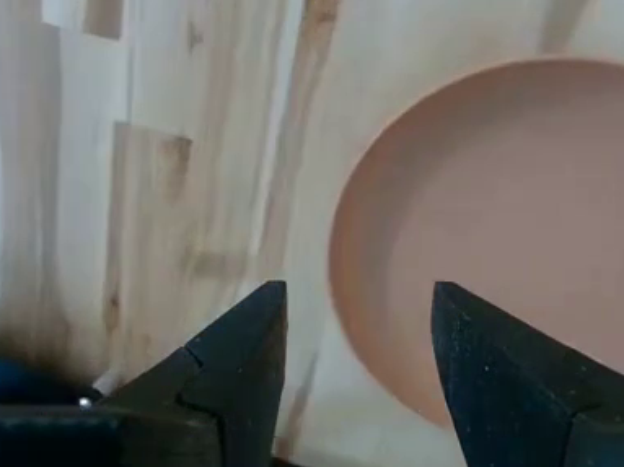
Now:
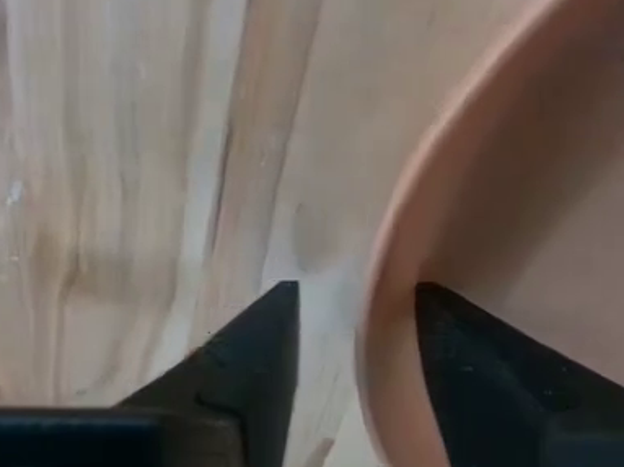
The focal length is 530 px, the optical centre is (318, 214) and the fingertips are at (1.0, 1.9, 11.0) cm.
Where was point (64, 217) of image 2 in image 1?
[199, 237]
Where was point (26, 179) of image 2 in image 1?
[186, 221]
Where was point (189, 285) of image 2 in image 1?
[251, 267]
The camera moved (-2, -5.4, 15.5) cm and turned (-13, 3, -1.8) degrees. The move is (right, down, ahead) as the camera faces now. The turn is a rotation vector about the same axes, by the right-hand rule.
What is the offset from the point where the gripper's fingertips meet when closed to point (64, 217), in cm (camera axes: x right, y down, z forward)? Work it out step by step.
Match in image 1: (199, 237)
Lens distortion: small
With the camera's turn undone = (199, 237) rotated by (13, -3, 1.8) degrees = (168, 111)
Shift in y = 111 - 217 = -106 px
Pixels from centre = 111 - 214 = -103 px
Depth = (focal length * move down - pixels from centre * move ahead) / shift = (530 * (-5.4) - (-103) * 15.5) / (-106) = (-2862 - (-1596.5)) / (-106) = -1265.5 / (-106) = 11.9 cm
Right of the camera = (x - centre x) * depth / focal length = (64 - 318) * 11.9 / 530 = -5.7 cm
Down from the camera = (y - centre y) * depth / focal length = (217 - 214) * 11.9 / 530 = 0.1 cm
Offset = (right, down, depth) - fingertips = (-5.7, 0.1, 11.9) - (1.0, 1.9, 11.0) = (-6.7, -1.8, 0.9) cm
Is that point where the fingertips would close? no
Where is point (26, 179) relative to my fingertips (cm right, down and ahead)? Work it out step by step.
Match in image 1: (186, 221)
Lens distortion: small
With the camera's turn undone = (186, 221) rotated by (13, -3, 1.8) degrees = (154, 93)
Shift in x = 154 - 26 = 128 px
Pixels from centre = 154 - 318 = -164 px
Depth = (focal length * move right - pixels from centre * move ahead) / shift = (530 * (-2) - (-164) * 15.5) / 128 = (-1060 - (-2542)) / 128 = 1482 / 128 = 11.6 cm
Right of the camera = (x - centre x) * depth / focal length = (26 - 318) * 11.6 / 530 = -6.4 cm
Down from the camera = (y - centre y) * depth / focal length = (179 - 214) * 11.6 / 530 = -0.8 cm
Offset = (right, down, depth) - fingertips = (-6.4, -0.8, 11.6) - (1.0, 1.9, 11.0) = (-7.4, -2.7, 0.6) cm
Is that point where the fingertips would close? no
